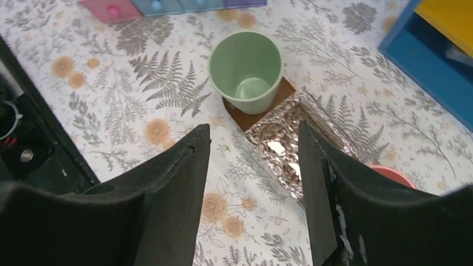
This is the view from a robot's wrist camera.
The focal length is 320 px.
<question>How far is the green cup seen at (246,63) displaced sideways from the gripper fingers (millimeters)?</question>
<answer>Around 14 mm to the left.</answer>
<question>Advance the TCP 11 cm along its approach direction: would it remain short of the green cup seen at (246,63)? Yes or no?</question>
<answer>Yes</answer>
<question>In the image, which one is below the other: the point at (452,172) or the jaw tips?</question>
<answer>The point at (452,172) appears below the jaw tips in the image.</answer>
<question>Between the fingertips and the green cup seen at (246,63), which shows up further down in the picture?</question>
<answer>The fingertips are further down in the picture.</answer>
